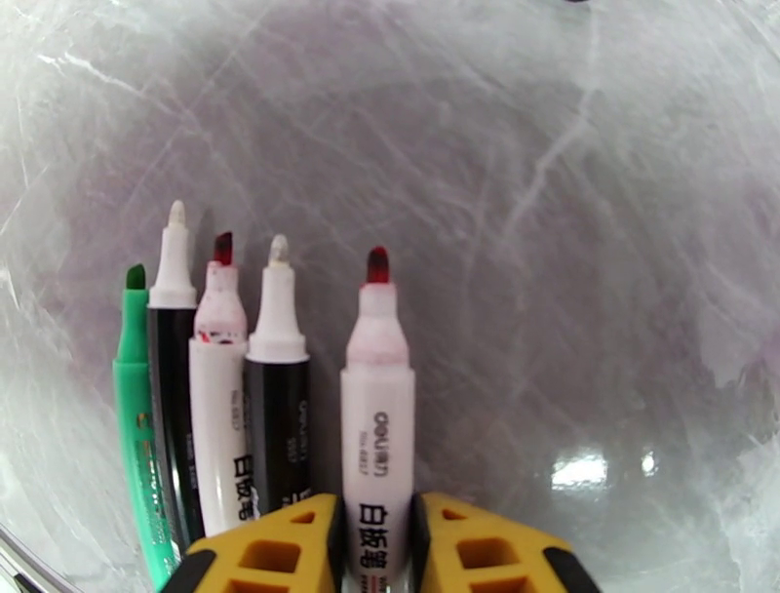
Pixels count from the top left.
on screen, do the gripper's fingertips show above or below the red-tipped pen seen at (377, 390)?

Below.

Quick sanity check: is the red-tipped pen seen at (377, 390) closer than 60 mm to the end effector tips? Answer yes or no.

Yes.

